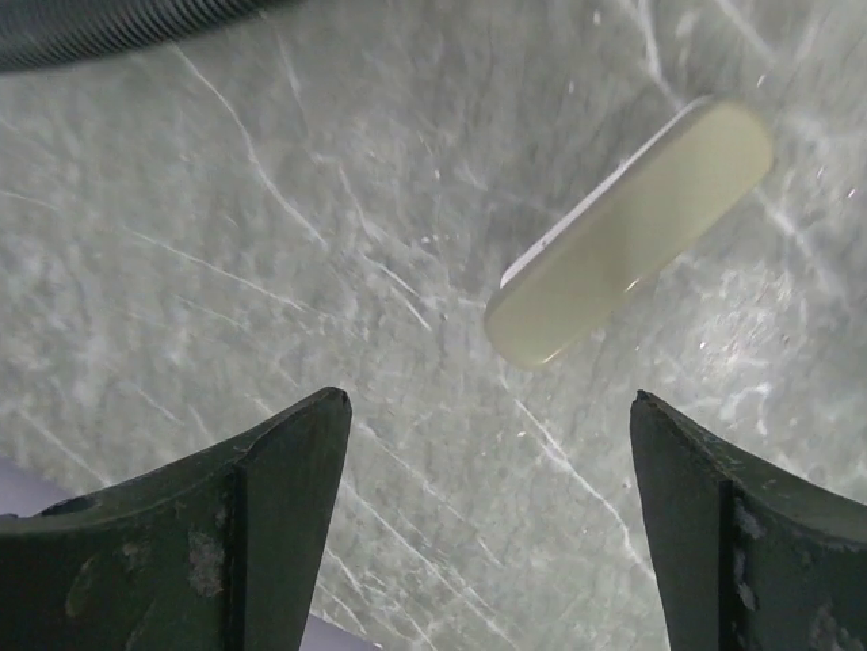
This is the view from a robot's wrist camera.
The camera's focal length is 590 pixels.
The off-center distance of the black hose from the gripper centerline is 18cm left.
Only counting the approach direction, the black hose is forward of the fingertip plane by 13cm.
